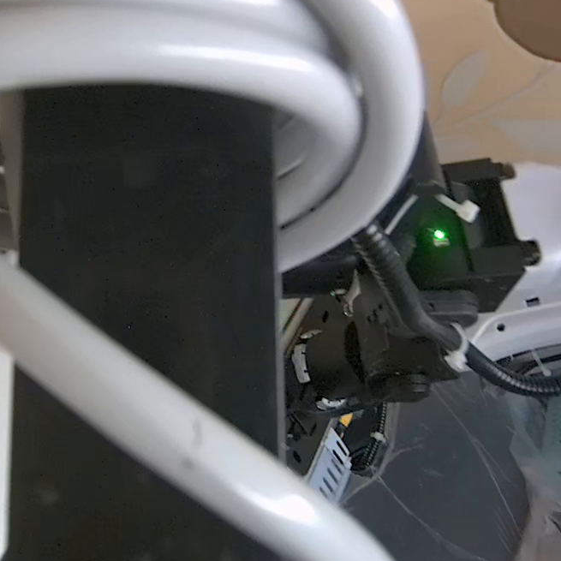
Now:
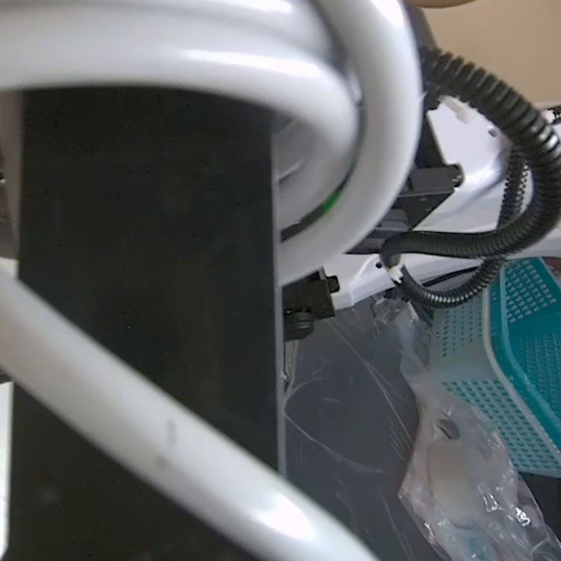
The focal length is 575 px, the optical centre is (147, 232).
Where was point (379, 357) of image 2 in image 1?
[487, 433]
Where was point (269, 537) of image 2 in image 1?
moved
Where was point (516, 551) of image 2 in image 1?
out of view
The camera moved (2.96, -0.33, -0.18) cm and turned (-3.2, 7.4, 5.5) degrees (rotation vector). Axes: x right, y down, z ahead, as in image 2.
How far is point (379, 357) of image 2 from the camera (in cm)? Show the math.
In image 1: (487, 433)
Lens distortion: small, but non-square pixels can throw off triangulation
Estimated depth: about 76.5 cm
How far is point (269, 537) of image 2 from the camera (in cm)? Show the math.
In image 1: it moved, so can't triangulate
Estimated depth: about 6.5 cm
